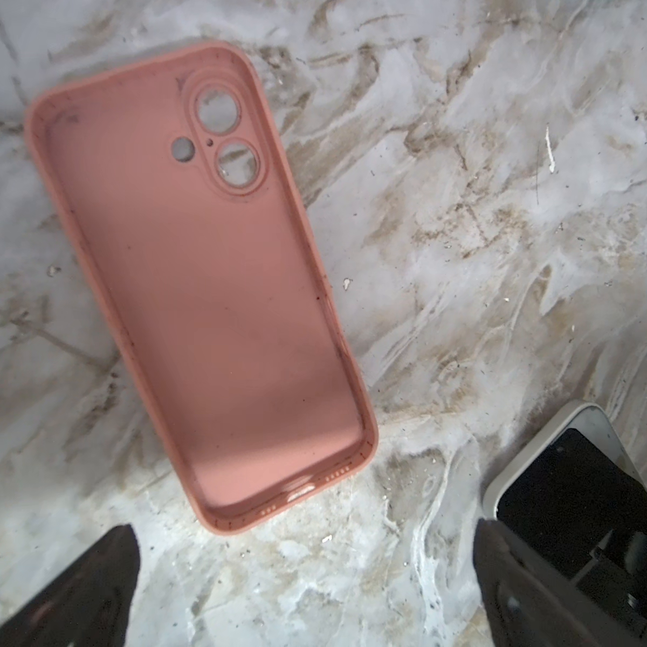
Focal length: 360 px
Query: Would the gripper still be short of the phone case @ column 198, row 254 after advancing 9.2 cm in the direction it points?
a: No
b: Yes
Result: a
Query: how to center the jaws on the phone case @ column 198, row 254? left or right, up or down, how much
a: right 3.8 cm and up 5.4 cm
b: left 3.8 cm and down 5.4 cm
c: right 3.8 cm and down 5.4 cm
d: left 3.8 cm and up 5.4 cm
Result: d
